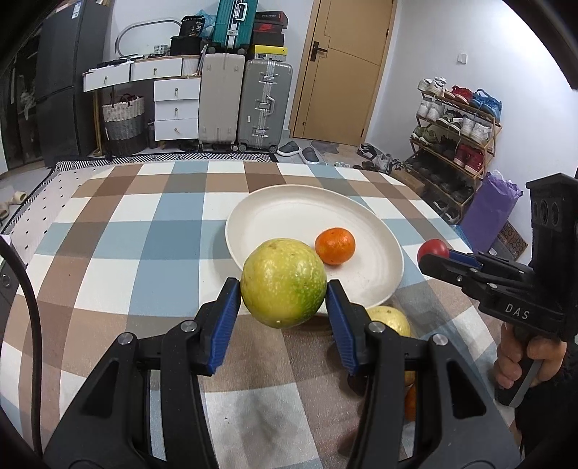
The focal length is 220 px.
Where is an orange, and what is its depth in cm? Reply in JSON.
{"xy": [336, 243], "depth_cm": 21.0}
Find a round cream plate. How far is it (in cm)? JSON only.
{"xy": [298, 212], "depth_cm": 28.9}
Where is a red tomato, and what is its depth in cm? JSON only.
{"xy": [434, 246], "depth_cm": 15.8}
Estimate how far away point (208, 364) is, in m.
0.064
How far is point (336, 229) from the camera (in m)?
0.222
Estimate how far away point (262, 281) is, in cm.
10.0
